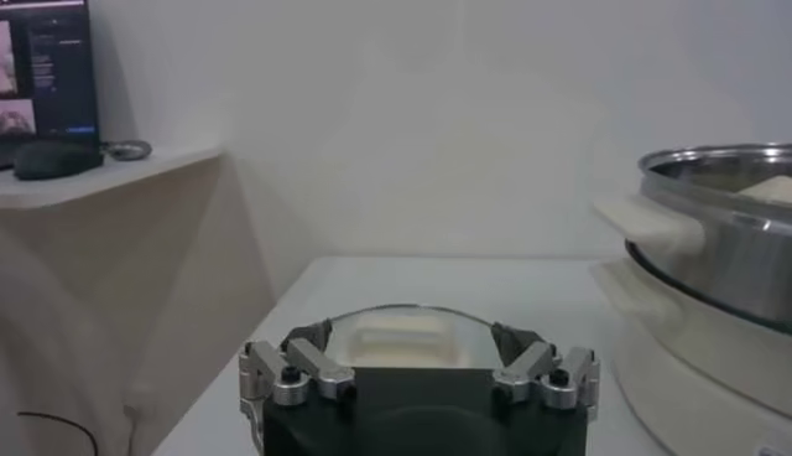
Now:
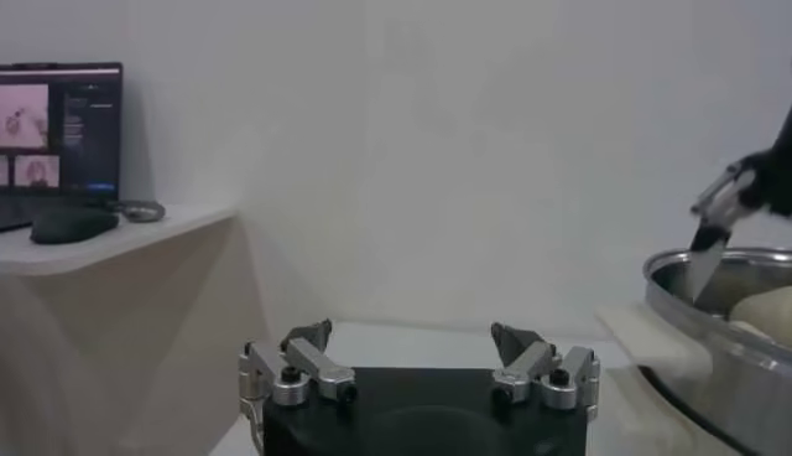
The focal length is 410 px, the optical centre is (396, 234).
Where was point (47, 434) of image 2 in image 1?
[59, 383]
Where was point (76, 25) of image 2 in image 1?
out of view
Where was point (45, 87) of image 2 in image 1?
[5, 24]
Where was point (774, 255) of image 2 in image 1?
[765, 151]
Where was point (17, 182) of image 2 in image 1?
out of view
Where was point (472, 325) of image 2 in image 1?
[467, 252]
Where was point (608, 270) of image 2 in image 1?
[601, 191]
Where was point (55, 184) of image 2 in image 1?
[31, 129]
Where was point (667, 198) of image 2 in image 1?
[661, 114]
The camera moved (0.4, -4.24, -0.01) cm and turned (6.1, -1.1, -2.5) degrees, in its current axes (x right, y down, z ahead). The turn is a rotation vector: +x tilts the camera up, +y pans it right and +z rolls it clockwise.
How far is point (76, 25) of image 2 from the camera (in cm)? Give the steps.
Same point in image 1: out of view, so can't triangulate
Depth by eye ≈ 74.1 cm
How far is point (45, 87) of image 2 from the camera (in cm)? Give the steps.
Same point in image 1: (5, 24)
Lens distortion: small
Corrected for the turn = (5, 24) rotated by (-6.1, 1.1, 2.5) degrees = (46, 64)
Shift in y = 64 − 87 = -23 px
Pixels from centre = 64 − 234 = -170 px
Depth = (focal length × move down − pixels from centre × move ahead) / shift = (410 × (-4.24) − (-170) × (-0.01)) / (-23) = (-1738.4 − 1.7) / (-23) = -1740.1 / (-23) = 75.7 cm
